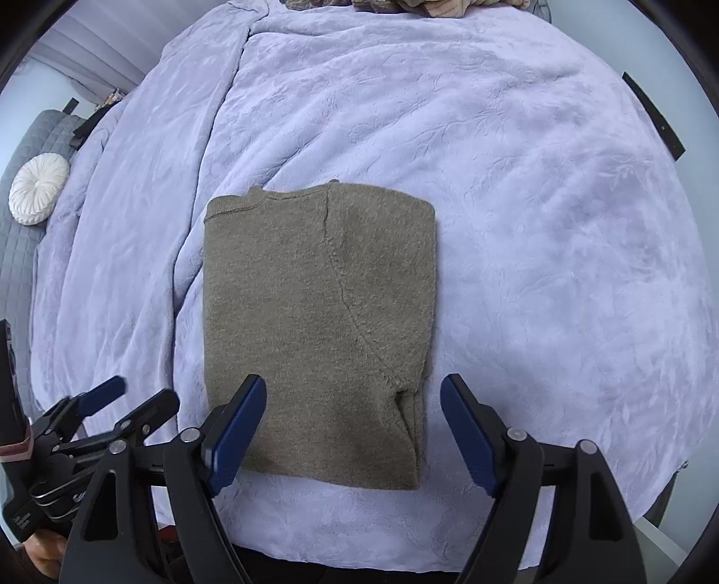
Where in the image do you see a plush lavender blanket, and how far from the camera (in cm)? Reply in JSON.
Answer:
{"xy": [516, 188], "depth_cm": 22.5}

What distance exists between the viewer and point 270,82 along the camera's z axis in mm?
334

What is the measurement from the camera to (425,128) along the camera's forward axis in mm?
252

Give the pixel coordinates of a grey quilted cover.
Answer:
(18, 258)

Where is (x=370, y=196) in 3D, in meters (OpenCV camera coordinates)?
(0.015, -0.097, 0.230)

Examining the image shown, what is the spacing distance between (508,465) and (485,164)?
0.914 ft

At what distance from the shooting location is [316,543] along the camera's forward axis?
19.3cm

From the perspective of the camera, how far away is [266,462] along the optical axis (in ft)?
0.70

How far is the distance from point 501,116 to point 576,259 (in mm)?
183

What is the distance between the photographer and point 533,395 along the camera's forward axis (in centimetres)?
18.4

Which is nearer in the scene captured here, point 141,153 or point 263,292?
point 263,292

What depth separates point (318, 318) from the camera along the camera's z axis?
219 mm

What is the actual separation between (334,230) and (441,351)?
0.442 ft

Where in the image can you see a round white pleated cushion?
[39,188]

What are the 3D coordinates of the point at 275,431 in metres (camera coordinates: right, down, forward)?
(-0.066, 0.105, 0.210)

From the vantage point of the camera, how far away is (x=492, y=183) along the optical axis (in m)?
0.23

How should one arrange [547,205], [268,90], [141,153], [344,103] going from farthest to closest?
[141,153]
[268,90]
[344,103]
[547,205]

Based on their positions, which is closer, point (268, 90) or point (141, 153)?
point (268, 90)

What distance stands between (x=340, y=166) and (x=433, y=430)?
0.919ft

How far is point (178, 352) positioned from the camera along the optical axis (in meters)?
0.31
